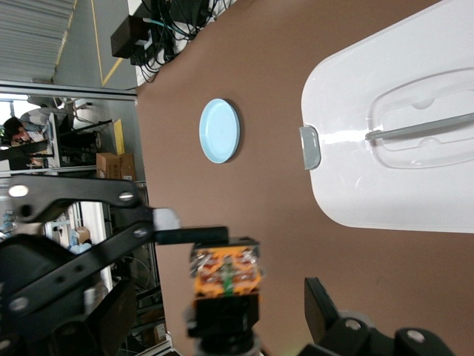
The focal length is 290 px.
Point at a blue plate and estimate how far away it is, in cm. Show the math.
Position in the image: (219, 126)
Edges: (219, 99), (219, 162)
Span in the image = 162 - 99 = 63 px
Real span ≈ 18.3 cm
Distance = focal length × real span / span in the image = 290 × 18.3 / 63 = 84.2 cm
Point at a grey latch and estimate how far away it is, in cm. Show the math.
Position in the image: (309, 144)
Edges: (307, 127), (313, 168)
Span in the image = √((313 - 307)² + (168 - 127)²) = 41 px
Real span ≈ 6.1 cm
Distance = focal length × real span / span in the image = 290 × 6.1 / 41 = 43.1 cm
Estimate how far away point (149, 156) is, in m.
1.271
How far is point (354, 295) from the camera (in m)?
0.568
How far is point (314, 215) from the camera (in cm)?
62.2
